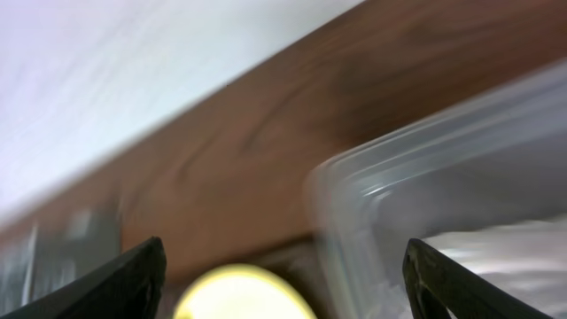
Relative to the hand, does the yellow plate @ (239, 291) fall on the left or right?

left

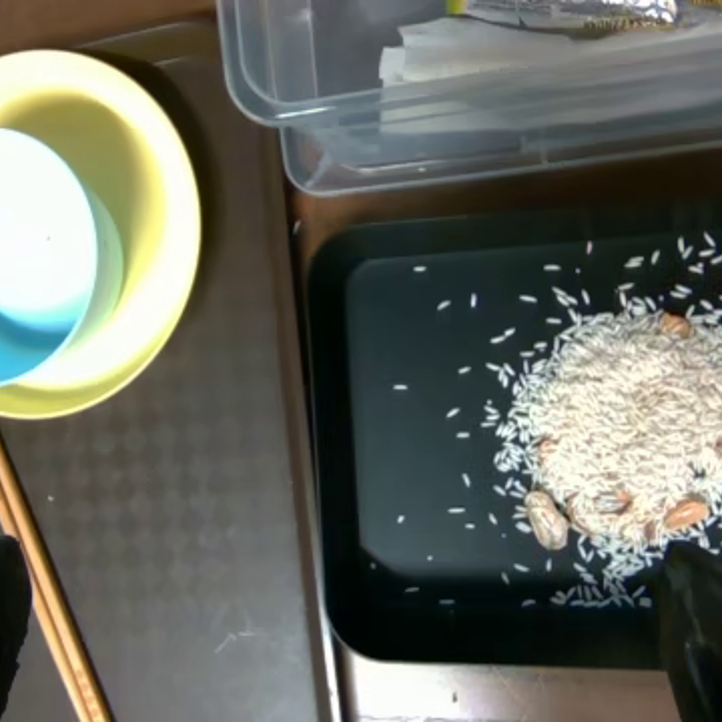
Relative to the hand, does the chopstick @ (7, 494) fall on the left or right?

left

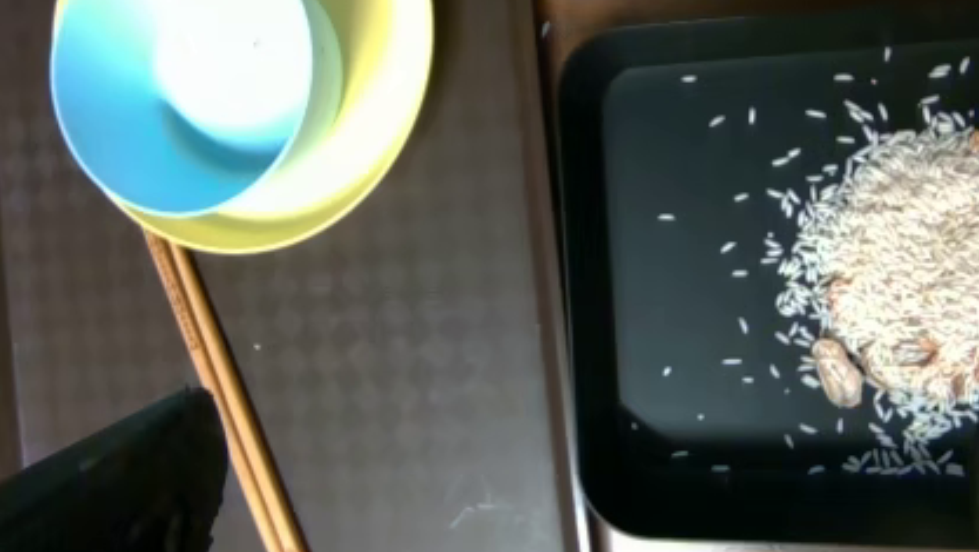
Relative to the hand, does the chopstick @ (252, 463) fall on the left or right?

left

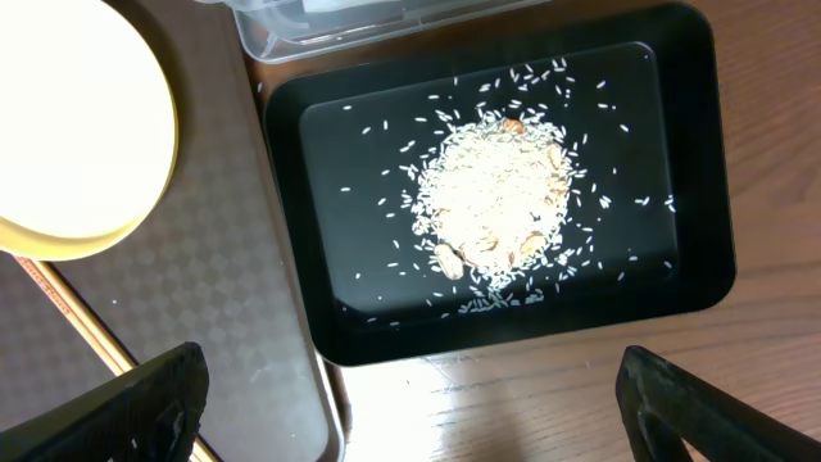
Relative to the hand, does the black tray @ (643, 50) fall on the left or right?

right

